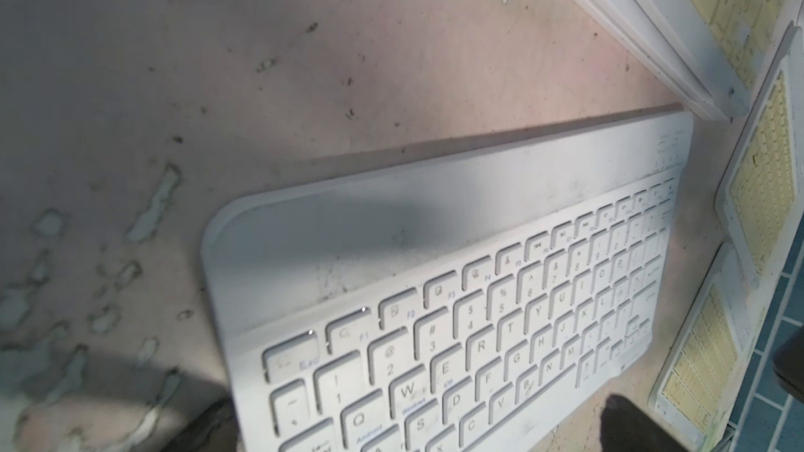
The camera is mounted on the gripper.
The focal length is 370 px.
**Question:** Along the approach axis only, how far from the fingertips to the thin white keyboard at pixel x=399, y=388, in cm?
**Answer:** 1.9

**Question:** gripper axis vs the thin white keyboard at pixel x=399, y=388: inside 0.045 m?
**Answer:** Yes

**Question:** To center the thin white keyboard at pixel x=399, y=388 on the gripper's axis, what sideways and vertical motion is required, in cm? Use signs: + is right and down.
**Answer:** -0.7, 2.1

